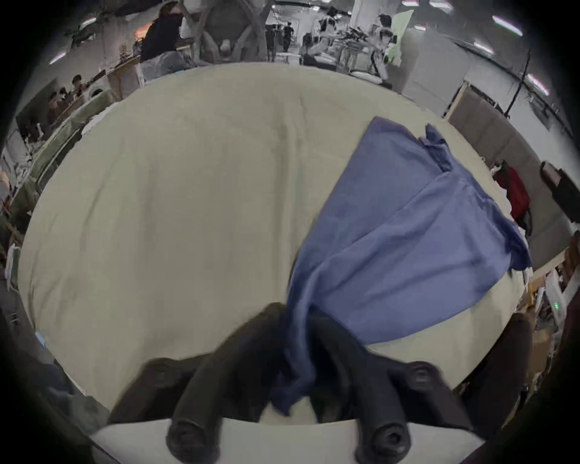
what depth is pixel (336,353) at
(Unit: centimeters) 6 cm or so.
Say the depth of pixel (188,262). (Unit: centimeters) Close to 12 cm.
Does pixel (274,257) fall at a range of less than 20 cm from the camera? yes
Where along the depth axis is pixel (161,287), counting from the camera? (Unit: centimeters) It's roughly 11 cm from the lens.
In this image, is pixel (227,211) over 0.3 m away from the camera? no
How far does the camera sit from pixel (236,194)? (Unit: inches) 6 in from the camera.
